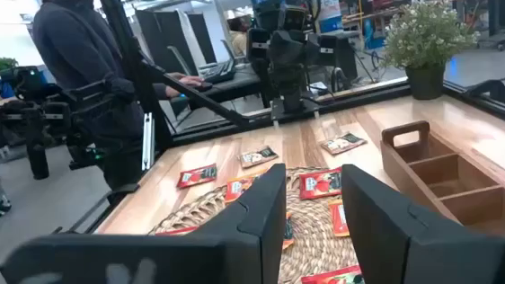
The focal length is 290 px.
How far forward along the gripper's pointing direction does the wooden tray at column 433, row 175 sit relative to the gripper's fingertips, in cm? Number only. 23.4
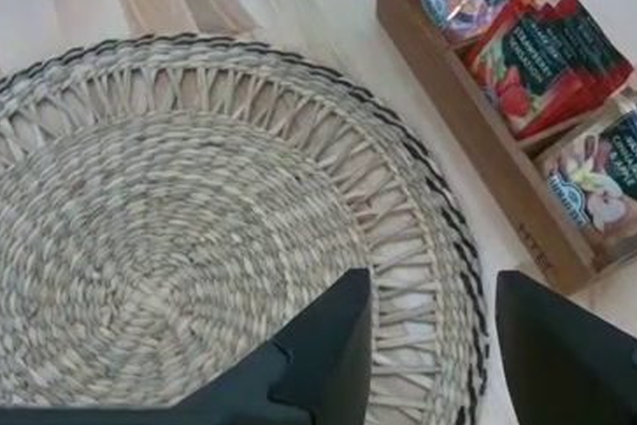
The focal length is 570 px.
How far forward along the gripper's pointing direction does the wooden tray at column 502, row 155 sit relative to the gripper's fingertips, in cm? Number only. 21.9
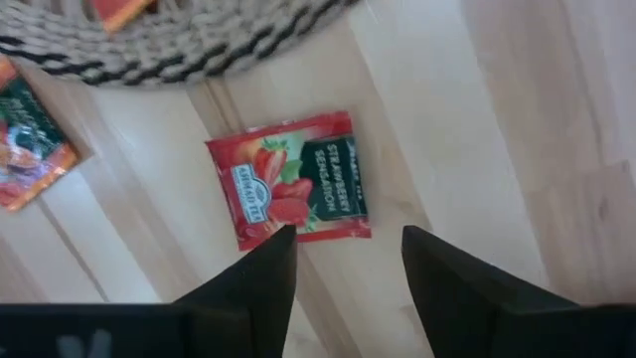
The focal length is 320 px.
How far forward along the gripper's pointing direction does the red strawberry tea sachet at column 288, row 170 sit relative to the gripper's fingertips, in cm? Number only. 6.1
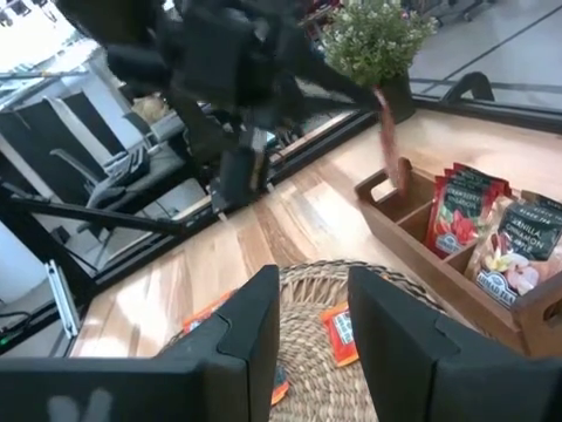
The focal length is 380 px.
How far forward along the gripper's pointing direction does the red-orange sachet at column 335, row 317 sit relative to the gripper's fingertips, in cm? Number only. 20.5
